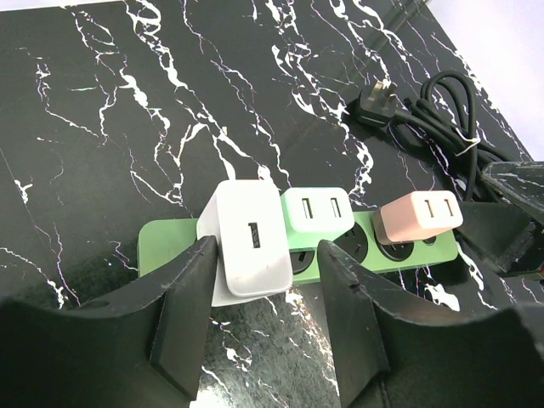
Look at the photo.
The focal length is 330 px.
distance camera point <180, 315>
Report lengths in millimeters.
approx. 92 mm
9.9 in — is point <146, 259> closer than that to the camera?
yes
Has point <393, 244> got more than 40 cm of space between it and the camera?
no
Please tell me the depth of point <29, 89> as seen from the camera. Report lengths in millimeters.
approx. 220 mm
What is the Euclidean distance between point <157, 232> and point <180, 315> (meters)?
approx. 0.109 m
